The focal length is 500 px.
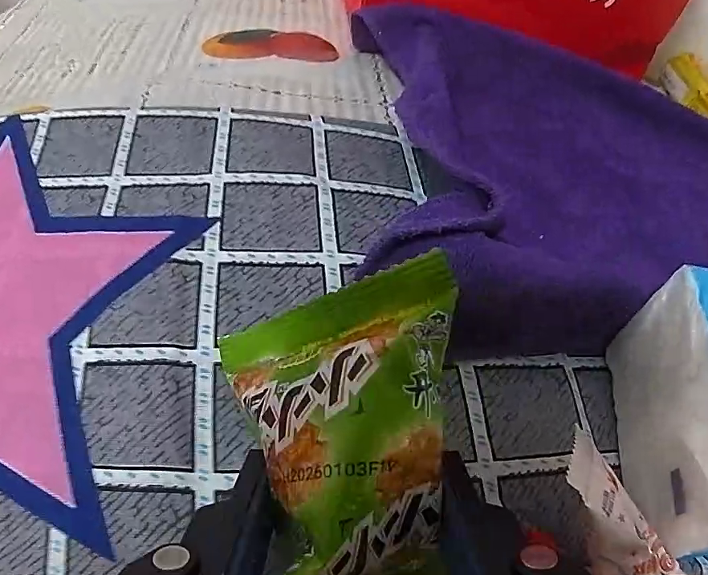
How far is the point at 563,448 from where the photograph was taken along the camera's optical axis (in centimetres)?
15.0

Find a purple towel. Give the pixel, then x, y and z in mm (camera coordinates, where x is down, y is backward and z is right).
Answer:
[587, 184], at (-58, -240, 124)

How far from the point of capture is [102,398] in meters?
0.131

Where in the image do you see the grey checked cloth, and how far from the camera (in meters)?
(169,392), 0.136 meters

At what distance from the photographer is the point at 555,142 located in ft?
0.844

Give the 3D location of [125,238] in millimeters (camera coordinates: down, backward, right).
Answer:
(-19, -166, -83)

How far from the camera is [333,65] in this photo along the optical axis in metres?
0.268

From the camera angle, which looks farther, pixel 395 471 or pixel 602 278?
pixel 602 278

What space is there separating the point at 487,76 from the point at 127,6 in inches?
9.99

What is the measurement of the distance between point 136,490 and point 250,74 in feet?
0.703

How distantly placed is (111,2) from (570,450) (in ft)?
1.305

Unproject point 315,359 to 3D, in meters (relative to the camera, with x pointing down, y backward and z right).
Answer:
(0.015, -0.100, -0.008)

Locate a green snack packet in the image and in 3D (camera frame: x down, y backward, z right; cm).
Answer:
(350, 424), at (2.7, -9.6, -0.1)

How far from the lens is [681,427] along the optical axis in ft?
0.407

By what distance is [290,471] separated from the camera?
0.313ft

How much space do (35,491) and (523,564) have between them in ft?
0.413

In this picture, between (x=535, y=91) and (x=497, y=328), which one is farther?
(x=535, y=91)

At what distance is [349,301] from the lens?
0.338 ft

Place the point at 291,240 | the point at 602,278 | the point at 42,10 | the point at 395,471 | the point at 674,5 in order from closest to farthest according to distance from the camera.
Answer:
1. the point at 395,471
2. the point at 602,278
3. the point at 291,240
4. the point at 674,5
5. the point at 42,10

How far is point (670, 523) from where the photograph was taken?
117mm
